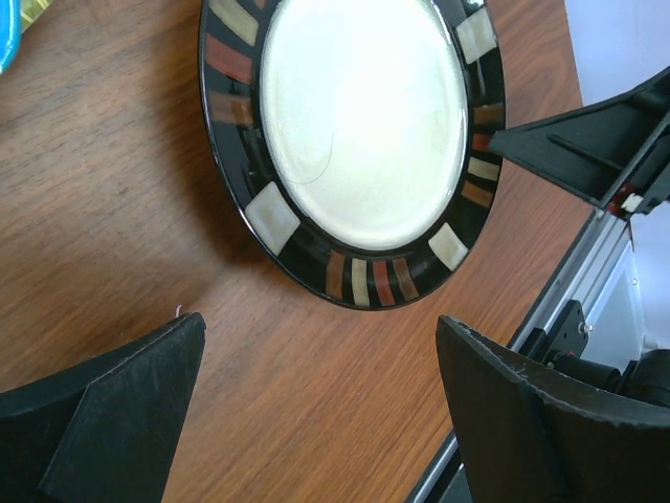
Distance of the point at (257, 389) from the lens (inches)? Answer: ~9 in.
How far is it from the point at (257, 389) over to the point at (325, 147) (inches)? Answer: ~5 in.
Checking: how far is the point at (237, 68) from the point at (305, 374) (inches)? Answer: ~7 in.
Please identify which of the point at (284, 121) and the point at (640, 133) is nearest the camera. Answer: The point at (284, 121).
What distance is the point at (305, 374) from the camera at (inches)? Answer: ~10 in.
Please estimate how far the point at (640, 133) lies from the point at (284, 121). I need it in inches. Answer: ~8 in.
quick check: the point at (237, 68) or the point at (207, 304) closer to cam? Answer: The point at (237, 68).
